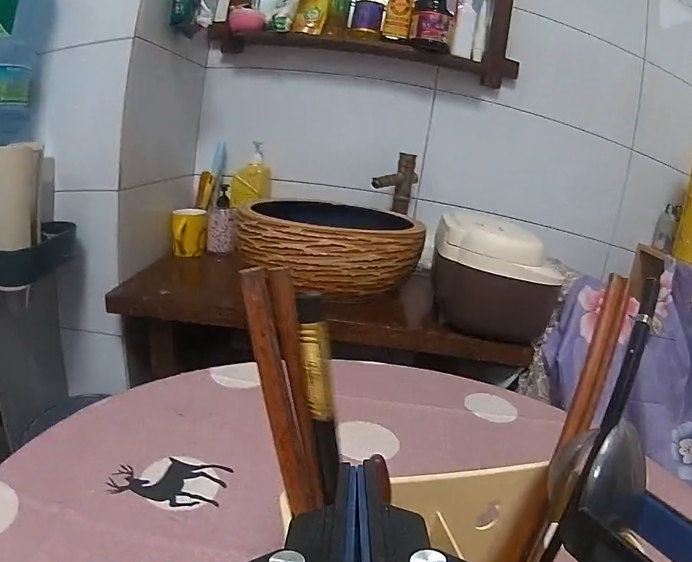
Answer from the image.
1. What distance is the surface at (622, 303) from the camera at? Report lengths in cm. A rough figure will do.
20
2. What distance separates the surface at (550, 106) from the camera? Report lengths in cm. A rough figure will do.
105
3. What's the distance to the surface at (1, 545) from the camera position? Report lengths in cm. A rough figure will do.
22
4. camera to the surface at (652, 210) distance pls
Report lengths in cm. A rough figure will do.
111
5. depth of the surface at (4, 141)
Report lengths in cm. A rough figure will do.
61
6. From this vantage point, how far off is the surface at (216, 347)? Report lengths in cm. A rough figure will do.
89
